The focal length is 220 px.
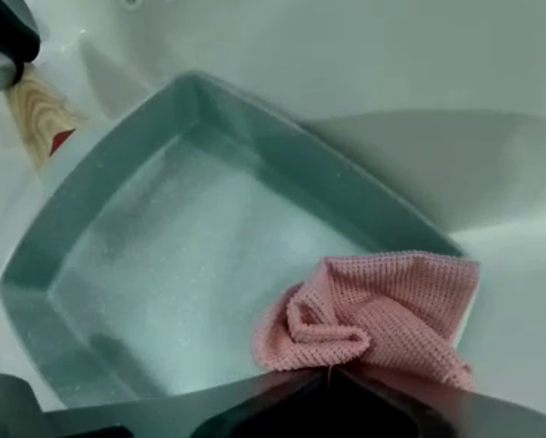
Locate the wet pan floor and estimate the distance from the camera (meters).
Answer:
[159, 247], 0.125 meters

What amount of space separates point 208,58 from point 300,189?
9.4 centimetres

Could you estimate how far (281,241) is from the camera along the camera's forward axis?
0.13m

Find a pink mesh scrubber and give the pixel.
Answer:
[376, 314]

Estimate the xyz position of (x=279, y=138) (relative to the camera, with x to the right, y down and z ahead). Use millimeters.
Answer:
(3, -44, 123)

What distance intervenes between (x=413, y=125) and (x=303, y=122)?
56 mm

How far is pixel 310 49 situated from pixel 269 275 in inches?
4.27

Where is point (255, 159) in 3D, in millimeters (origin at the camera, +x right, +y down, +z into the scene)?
(-11, -37, 143)

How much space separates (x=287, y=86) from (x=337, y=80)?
1.07 inches

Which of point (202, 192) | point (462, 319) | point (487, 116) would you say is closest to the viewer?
point (487, 116)

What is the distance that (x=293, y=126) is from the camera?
113 millimetres

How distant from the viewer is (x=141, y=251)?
124mm

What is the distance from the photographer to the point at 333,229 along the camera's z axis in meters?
0.13

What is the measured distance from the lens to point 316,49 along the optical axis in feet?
0.27

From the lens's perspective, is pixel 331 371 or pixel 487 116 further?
pixel 331 371

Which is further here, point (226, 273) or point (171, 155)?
point (171, 155)

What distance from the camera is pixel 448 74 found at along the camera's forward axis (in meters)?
0.06

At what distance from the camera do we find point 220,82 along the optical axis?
0.13m

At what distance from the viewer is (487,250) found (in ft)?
0.26
